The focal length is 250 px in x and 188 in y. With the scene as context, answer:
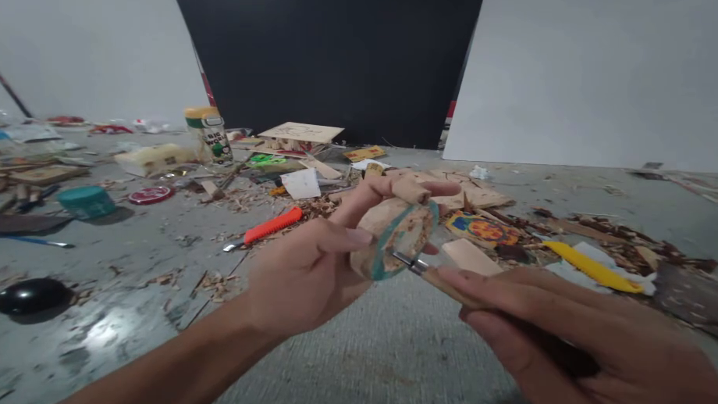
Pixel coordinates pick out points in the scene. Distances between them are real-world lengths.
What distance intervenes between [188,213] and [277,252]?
1.568 feet

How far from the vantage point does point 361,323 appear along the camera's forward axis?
0.305 m

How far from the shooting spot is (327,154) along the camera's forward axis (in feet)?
2.620

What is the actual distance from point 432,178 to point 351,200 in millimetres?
503

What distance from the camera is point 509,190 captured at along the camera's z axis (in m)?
0.606

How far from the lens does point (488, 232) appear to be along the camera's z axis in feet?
1.400

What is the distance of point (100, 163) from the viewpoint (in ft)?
2.200

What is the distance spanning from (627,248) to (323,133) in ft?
2.501

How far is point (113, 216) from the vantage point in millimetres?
473

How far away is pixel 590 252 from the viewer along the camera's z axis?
1.353 ft

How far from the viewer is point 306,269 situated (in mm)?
118

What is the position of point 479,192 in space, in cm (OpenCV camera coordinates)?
(27.6, -3.1, 55.6)

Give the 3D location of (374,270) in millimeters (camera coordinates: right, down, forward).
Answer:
(8, 47, 138)

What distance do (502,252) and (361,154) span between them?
20.67 inches

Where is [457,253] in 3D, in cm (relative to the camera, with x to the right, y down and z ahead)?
(15.4, 10.3, 39.4)

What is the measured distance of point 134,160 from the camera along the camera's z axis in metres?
0.585

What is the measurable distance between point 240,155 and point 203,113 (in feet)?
0.802
